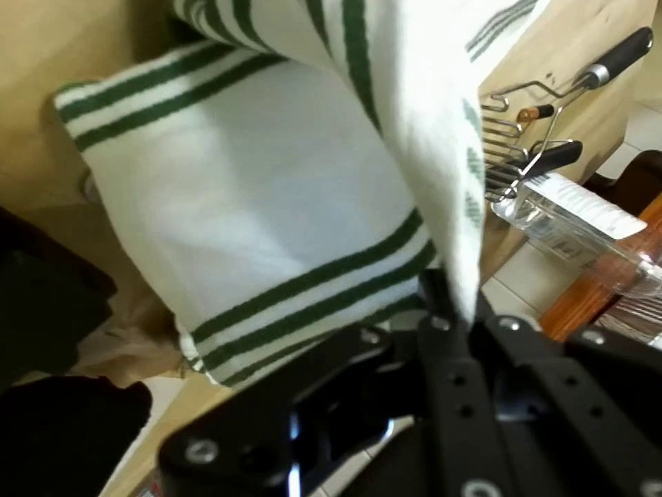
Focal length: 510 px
1. Compare the depth of the point at (x=294, y=82) and the point at (x=61, y=448). Which is farther?
the point at (x=61, y=448)
2. I'd like to know which is nearer the camera: the point at (x=40, y=63) or the point at (x=196, y=447).
the point at (x=196, y=447)
3. I'm trying to figure out if the point at (x=156, y=186) or the point at (x=525, y=127) is closer to the camera. Which?
the point at (x=156, y=186)
4. need distance the point at (x=196, y=447) to the point at (x=525, y=127)
(Unit: meters)
roughly 0.513 m
